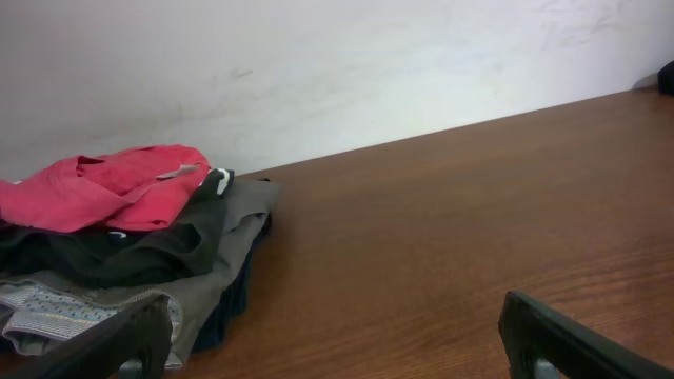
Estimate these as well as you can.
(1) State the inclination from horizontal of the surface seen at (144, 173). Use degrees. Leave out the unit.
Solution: 40
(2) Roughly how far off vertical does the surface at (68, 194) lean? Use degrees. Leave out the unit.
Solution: 62
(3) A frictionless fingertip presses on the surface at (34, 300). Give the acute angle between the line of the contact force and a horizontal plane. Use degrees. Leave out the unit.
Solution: 72
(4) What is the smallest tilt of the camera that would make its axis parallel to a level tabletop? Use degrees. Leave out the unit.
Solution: 29
